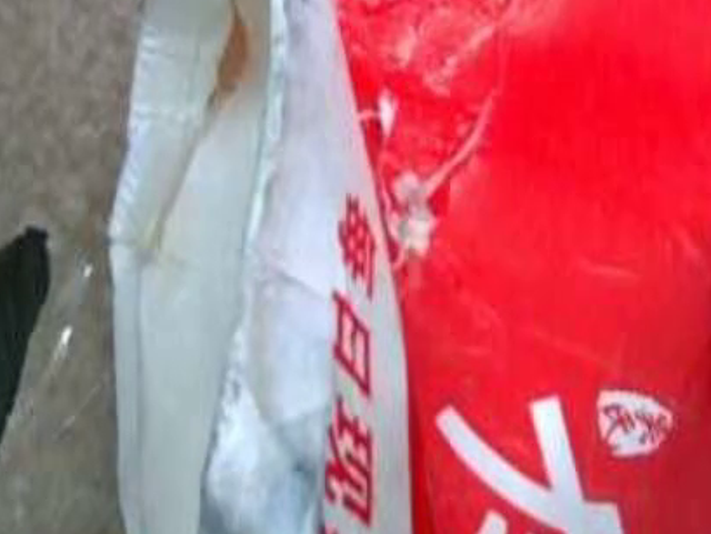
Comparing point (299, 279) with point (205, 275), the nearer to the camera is point (299, 279).
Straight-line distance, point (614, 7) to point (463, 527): 62 mm.
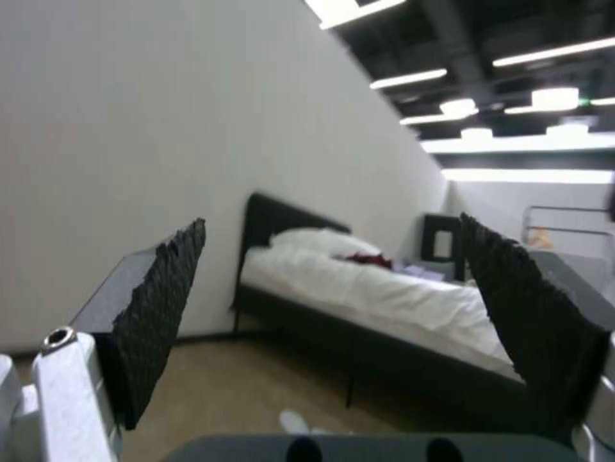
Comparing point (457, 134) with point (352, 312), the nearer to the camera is point (352, 312).
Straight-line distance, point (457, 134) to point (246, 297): 6286 mm.
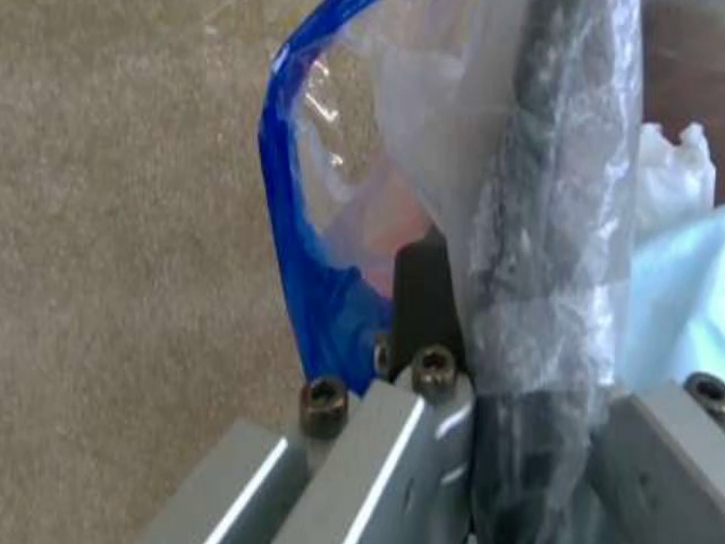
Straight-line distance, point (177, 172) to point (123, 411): 125 mm.
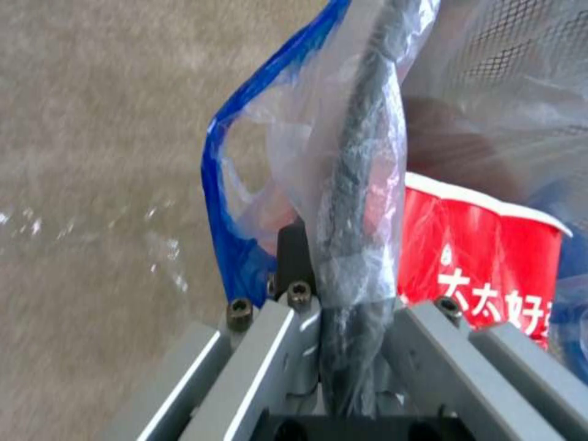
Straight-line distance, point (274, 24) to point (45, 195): 391 mm.
